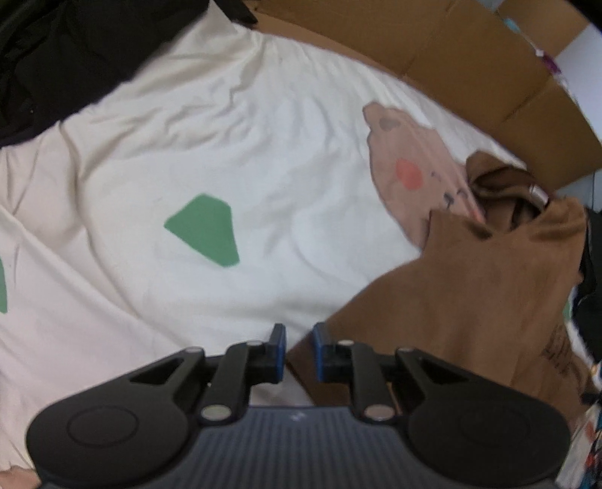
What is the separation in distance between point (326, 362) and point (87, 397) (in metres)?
0.082

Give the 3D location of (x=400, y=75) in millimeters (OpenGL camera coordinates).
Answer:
(193, 354, -417)

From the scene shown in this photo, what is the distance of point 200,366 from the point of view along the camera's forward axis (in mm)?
84

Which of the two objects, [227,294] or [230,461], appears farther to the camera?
[227,294]

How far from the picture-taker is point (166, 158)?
186mm

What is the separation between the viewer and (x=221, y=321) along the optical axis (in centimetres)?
16.5

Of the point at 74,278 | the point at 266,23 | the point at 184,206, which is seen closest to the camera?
the point at 74,278

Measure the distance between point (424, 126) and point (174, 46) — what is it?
31.5cm

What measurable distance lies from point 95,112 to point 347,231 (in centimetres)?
24.2

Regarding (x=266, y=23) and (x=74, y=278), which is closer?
(x=74, y=278)

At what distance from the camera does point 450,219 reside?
0.247 m

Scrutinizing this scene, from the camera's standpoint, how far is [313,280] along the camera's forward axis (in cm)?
19.4

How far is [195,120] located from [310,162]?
106mm

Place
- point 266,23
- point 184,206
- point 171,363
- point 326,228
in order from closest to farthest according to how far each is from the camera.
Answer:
1. point 171,363
2. point 184,206
3. point 326,228
4. point 266,23

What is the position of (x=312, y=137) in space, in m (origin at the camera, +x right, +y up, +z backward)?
(0.013, 0.115, -0.240)

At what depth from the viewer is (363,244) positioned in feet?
0.717

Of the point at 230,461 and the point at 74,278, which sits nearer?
the point at 230,461

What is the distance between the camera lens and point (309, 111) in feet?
0.827

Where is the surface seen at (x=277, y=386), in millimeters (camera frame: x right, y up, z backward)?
(-14, -78, -160)

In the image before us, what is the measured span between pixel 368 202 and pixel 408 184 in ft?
0.210

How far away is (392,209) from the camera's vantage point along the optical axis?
242 millimetres

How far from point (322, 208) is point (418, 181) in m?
0.130

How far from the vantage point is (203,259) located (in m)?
0.175
